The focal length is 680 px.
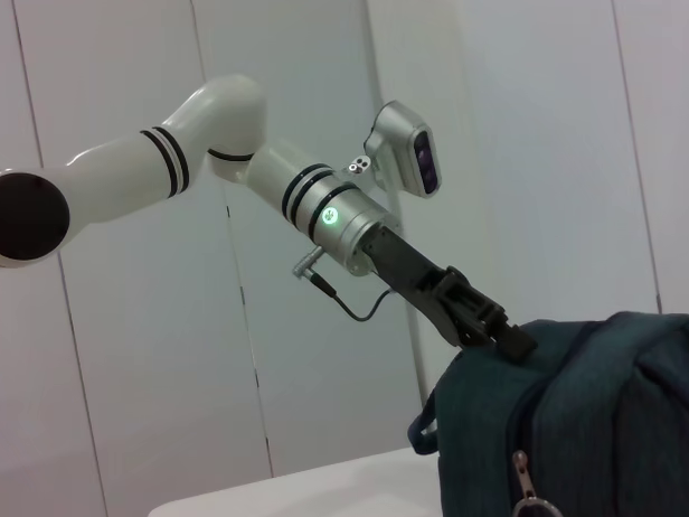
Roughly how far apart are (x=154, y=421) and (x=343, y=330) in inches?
17.49

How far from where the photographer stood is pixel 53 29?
1357mm

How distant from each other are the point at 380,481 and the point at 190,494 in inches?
33.48

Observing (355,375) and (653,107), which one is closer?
(653,107)

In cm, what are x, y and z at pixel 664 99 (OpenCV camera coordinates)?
(31.5, -15.7, 67.1)

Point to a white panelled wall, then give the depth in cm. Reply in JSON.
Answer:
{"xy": [116, 384], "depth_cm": 142.8}

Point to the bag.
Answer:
[586, 416]

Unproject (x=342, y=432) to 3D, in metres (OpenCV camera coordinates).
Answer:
(-0.004, 0.375, 1.460)

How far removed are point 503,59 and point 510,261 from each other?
29.0 centimetres

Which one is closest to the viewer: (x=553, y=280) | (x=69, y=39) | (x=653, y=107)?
(x=653, y=107)

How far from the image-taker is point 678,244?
69.6cm

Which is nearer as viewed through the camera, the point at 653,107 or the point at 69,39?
the point at 653,107

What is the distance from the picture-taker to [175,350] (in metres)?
1.427

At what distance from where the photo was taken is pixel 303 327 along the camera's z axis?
1431 mm

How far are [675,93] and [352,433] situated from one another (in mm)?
1012

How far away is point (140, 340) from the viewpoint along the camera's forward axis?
142.1cm

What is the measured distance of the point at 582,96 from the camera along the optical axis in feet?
2.595

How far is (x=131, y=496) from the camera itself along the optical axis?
1462 millimetres

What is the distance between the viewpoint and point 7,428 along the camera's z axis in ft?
4.683
